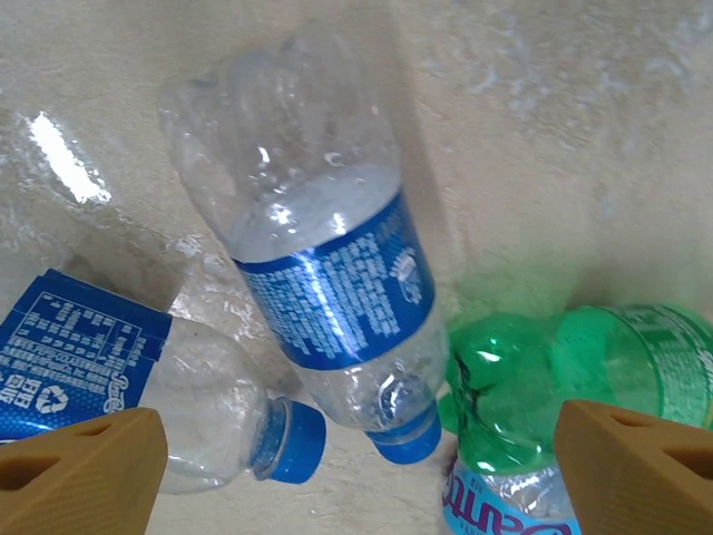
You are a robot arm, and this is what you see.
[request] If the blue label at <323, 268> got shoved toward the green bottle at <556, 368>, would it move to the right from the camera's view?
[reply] yes
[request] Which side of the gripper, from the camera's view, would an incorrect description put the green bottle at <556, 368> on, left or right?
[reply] left
